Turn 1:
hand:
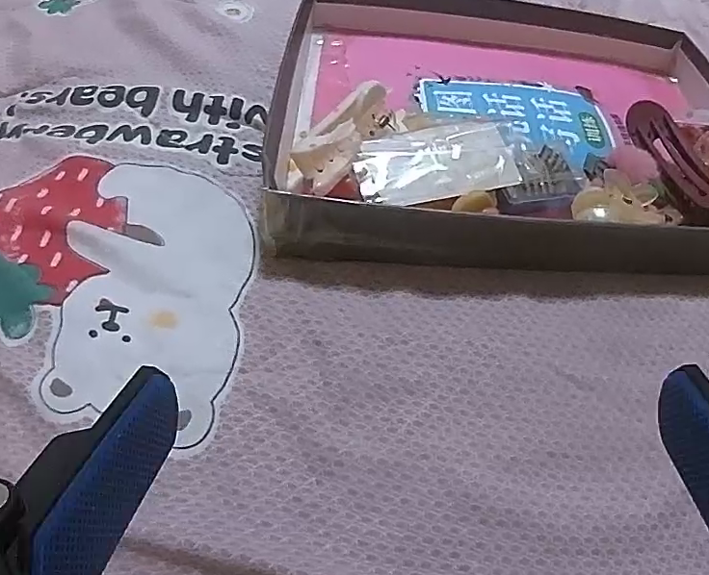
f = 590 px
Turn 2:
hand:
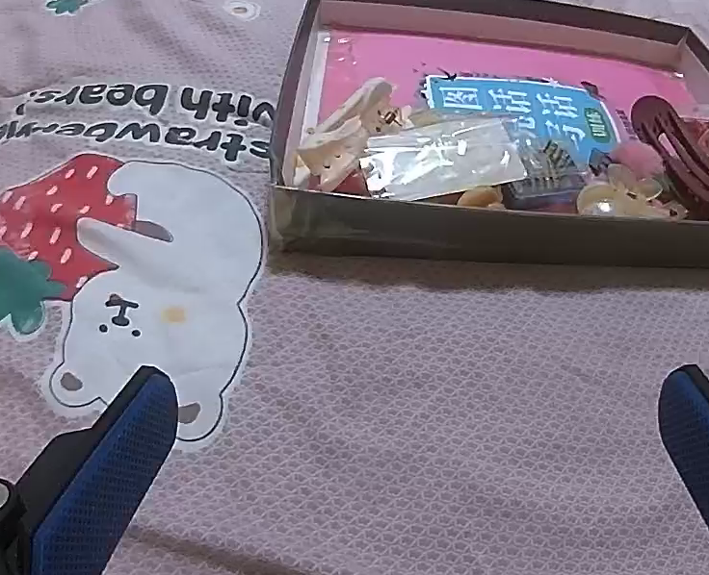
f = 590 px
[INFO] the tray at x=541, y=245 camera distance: 266 mm
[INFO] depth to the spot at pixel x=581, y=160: 333 mm
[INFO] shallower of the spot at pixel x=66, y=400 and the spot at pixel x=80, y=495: The spot at pixel x=80, y=495
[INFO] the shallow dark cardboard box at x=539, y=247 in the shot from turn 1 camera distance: 262 mm
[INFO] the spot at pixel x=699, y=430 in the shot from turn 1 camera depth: 90 mm
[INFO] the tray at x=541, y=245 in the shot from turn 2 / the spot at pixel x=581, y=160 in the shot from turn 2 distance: 100 mm
